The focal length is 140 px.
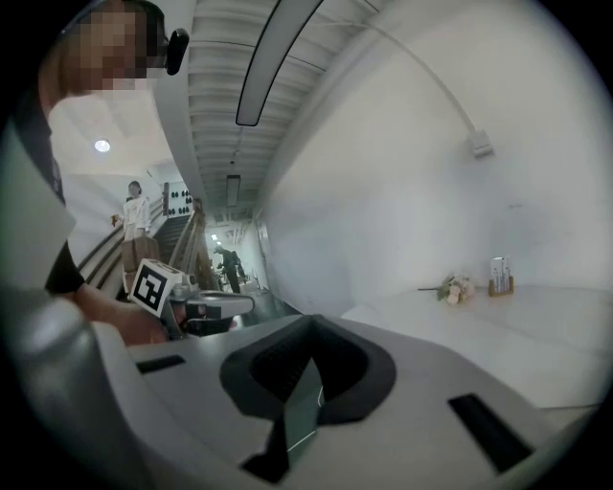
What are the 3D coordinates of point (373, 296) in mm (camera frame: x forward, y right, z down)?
(911, 442, 361)

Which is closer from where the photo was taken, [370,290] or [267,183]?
[370,290]

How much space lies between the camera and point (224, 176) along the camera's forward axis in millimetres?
2234

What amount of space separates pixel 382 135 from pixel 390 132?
1.98 inches

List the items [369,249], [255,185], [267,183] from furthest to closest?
1. [255,185]
2. [267,183]
3. [369,249]

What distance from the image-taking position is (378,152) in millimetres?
696

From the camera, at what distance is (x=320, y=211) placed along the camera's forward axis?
4.211ft

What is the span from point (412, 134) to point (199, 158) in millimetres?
2429

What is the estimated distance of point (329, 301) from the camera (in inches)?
55.46

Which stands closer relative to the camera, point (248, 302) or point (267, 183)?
point (248, 302)

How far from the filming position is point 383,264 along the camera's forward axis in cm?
81.1

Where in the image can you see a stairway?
(105, 251)

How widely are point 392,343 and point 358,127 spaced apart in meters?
1.10

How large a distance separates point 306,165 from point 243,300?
1.43 metres

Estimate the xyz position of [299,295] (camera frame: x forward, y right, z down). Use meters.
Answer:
(2.072, -0.147, 0.769)

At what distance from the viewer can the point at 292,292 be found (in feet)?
7.59

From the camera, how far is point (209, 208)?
301.6cm

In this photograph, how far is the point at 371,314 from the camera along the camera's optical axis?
0.58 meters
